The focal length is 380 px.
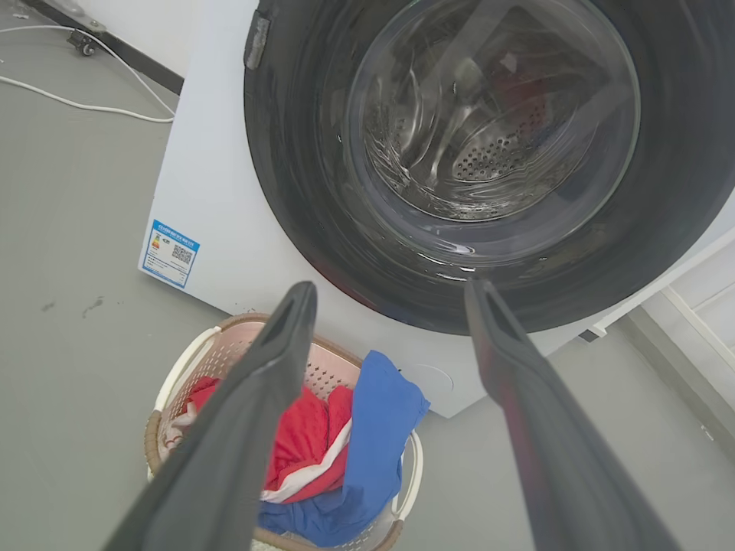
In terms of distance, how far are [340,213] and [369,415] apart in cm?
25.6

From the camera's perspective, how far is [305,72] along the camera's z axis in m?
0.365

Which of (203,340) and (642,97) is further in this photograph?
(203,340)

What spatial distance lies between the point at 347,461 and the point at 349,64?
440mm

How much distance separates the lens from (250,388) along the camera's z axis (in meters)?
0.078

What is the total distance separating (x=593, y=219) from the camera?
39.9 centimetres

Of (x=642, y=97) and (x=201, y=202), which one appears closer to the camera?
(x=642, y=97)

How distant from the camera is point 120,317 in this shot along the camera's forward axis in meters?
0.590

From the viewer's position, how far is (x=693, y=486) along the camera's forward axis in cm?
103.1

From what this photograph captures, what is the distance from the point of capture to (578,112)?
1.217ft

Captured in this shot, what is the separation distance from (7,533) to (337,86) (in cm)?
56.3

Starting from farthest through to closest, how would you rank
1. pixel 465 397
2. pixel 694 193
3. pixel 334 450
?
1. pixel 465 397
2. pixel 334 450
3. pixel 694 193

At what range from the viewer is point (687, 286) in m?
1.494

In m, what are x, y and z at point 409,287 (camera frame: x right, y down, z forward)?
(0.055, 0.016, 0.483)

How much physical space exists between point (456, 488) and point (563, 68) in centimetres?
68.0

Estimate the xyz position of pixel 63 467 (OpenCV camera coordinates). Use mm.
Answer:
(-342, 218, 448)

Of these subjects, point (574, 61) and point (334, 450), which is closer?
point (574, 61)

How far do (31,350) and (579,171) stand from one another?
0.714m

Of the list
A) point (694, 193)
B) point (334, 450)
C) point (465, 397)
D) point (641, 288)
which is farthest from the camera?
point (465, 397)

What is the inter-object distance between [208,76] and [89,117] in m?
0.607

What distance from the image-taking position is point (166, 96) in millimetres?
1010

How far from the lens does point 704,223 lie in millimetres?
342

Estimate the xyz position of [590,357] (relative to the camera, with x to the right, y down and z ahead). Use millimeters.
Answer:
(782, 289, 1244)
